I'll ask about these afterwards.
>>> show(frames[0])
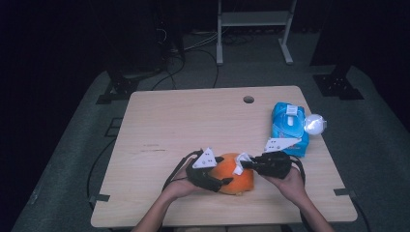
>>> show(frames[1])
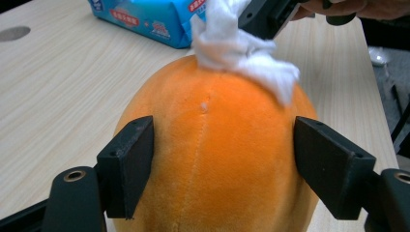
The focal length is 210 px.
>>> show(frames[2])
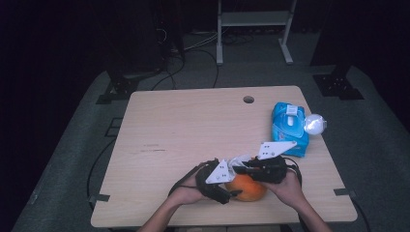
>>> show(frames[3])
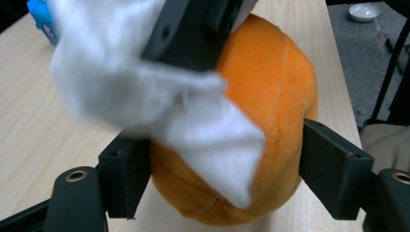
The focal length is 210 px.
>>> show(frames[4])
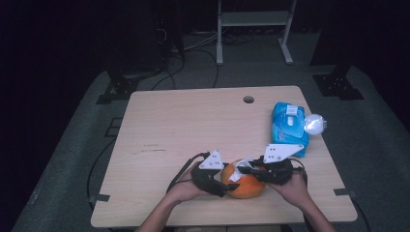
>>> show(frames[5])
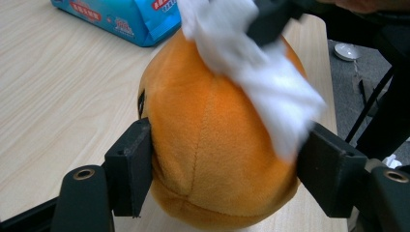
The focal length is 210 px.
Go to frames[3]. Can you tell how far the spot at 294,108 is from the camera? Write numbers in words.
Three inches.

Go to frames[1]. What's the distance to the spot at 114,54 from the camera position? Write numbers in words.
Eleven inches.

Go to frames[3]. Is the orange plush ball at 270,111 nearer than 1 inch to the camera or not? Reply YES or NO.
NO.

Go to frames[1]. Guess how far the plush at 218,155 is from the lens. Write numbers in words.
Three inches.

